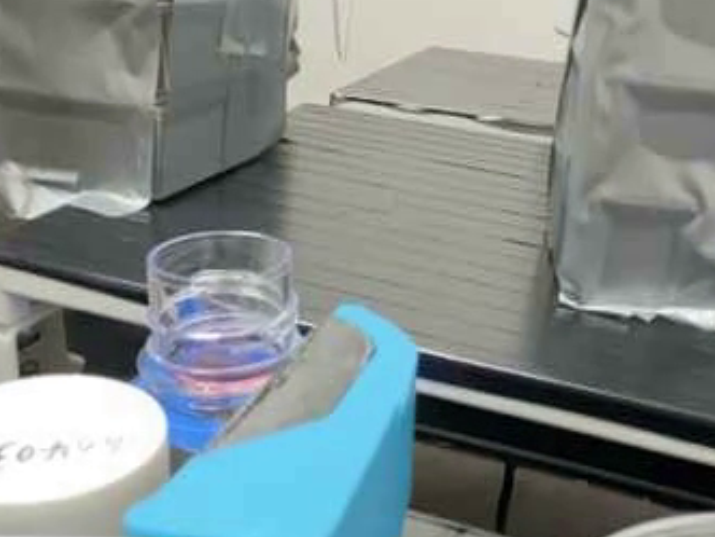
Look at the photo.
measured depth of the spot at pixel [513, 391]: 25.2 cm.
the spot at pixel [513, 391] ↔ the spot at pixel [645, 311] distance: 6.3 cm.
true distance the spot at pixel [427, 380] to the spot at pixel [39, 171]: 18.4 cm.
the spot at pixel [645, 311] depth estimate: 28.8 cm.
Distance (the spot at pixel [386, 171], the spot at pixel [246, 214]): 7.9 cm.
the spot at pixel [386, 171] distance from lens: 40.1 cm.
